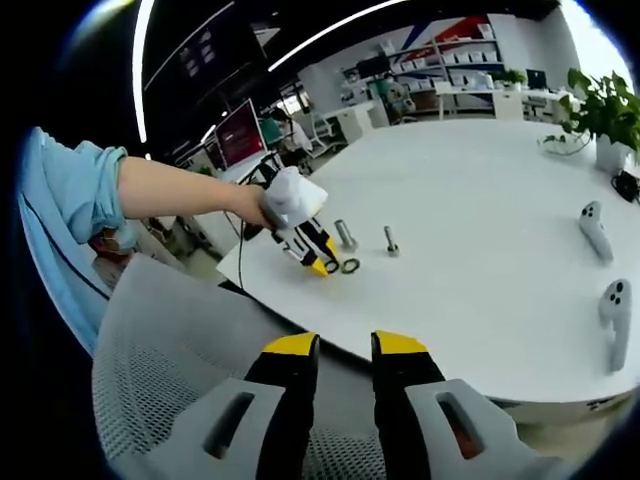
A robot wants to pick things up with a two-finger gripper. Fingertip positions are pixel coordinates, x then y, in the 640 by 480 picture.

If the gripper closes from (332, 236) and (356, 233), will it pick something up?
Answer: Yes

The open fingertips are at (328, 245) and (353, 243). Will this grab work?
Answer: No

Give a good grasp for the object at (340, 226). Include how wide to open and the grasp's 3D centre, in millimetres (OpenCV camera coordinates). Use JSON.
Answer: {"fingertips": [[336, 242], [353, 227]], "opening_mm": 45, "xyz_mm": [15, -8, 399]}

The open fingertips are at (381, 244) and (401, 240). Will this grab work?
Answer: Yes

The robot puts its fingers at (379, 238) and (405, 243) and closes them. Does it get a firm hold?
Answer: Yes

